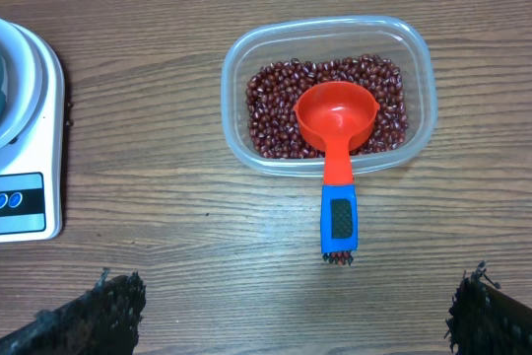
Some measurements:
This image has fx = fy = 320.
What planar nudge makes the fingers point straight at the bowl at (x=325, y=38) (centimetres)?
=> Right by 1.8 cm, up by 6.5 cm
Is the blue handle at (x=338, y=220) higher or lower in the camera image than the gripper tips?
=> Higher
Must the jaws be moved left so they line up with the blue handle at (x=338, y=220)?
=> Nope
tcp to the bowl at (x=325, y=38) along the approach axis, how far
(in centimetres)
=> 20.5 cm
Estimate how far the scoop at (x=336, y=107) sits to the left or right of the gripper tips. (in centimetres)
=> Right by 2.9 cm
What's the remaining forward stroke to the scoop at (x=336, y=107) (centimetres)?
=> 21.2 cm
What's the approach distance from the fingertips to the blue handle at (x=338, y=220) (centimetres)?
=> 9.9 cm
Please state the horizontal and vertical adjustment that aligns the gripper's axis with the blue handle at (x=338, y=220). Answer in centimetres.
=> Right by 2.2 cm, down by 3.7 cm
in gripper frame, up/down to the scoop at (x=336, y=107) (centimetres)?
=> Up by 0.8 cm
